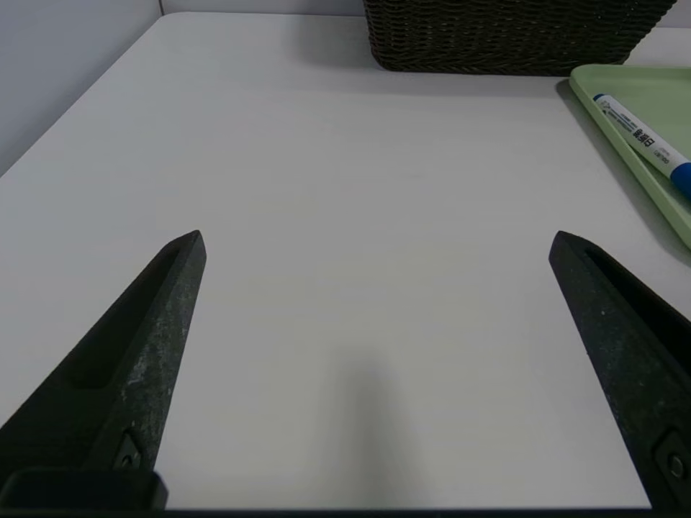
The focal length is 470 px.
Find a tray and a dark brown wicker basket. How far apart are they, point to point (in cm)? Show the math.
Tray: at (687, 101), depth: about 39.6 cm
Dark brown wicker basket: at (463, 37), depth: about 40.3 cm
Gap across the image: about 20.0 cm
Depth gap = 40.3 - 39.6 = 0.7 cm
Total distance = sqrt(gap across the image^2 + depth gap^2) = sqrt(20.0^2 + 0.7^2) = 20.0 cm
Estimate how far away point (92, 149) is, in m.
0.336
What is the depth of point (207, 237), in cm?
27.0
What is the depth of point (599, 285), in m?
0.098
